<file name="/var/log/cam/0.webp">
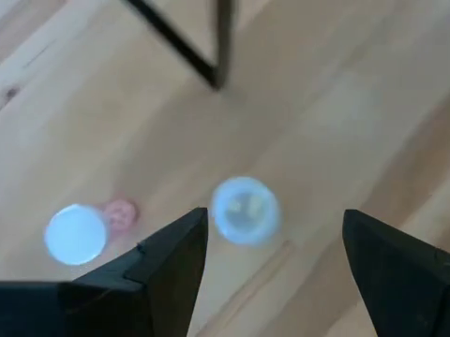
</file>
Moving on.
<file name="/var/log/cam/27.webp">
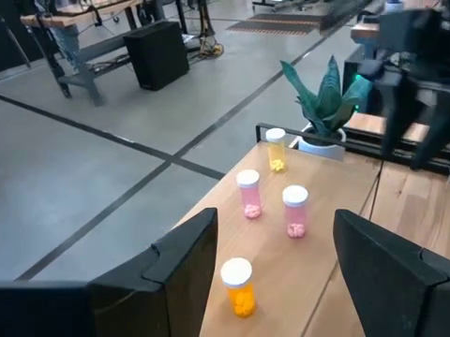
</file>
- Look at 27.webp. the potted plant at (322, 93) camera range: 54.9 cm.
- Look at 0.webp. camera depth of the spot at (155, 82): 21.8 cm.
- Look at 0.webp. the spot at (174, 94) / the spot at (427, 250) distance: 18.6 cm.
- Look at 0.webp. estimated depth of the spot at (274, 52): 21.5 cm.
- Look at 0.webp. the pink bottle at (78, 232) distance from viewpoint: 14.3 cm.
